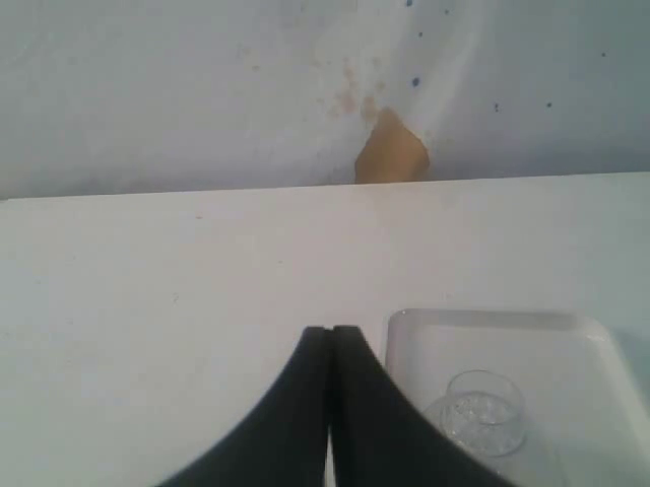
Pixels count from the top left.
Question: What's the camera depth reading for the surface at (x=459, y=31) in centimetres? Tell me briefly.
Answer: Looks like 64.3 cm.

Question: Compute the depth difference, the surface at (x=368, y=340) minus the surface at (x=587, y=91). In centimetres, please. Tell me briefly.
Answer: Around -24.5 cm, I think.

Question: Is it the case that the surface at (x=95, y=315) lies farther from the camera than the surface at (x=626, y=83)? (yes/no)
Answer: No

